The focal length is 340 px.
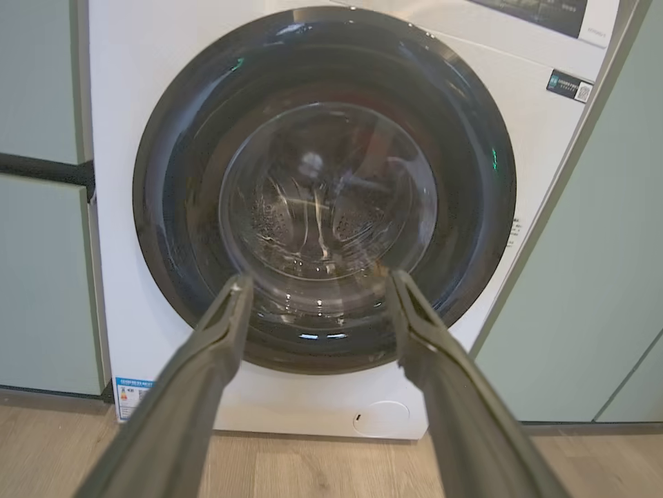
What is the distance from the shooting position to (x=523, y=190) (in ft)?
1.624

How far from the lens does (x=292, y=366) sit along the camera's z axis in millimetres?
524

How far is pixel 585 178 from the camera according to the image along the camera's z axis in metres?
0.512

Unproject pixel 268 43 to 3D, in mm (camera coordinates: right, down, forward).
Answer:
(-68, -221, 354)

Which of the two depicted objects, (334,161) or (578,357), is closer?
(334,161)

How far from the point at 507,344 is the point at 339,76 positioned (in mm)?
559

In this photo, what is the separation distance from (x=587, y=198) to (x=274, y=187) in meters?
0.488

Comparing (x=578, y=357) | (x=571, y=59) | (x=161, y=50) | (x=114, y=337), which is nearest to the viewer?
(x=161, y=50)

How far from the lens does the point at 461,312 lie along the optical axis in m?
0.515

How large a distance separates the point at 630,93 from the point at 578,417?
0.721m

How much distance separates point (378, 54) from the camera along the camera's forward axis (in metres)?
0.378

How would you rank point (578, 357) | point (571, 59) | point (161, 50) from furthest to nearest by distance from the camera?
1. point (578, 357)
2. point (571, 59)
3. point (161, 50)

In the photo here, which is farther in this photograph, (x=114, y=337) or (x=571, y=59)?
(x=114, y=337)

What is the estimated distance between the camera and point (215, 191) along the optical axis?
43.6cm

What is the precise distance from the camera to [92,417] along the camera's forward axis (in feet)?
2.074

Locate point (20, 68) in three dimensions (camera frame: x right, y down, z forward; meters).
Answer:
(-0.341, -0.198, 0.345)

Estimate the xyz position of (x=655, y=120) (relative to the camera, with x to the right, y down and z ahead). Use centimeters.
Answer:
(49.8, -19.8, 49.6)

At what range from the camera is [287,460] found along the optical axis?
2.110ft

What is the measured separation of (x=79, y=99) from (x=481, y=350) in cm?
72.3

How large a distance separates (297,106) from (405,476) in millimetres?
701

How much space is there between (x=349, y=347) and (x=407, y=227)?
0.664 feet

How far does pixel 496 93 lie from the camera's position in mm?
432
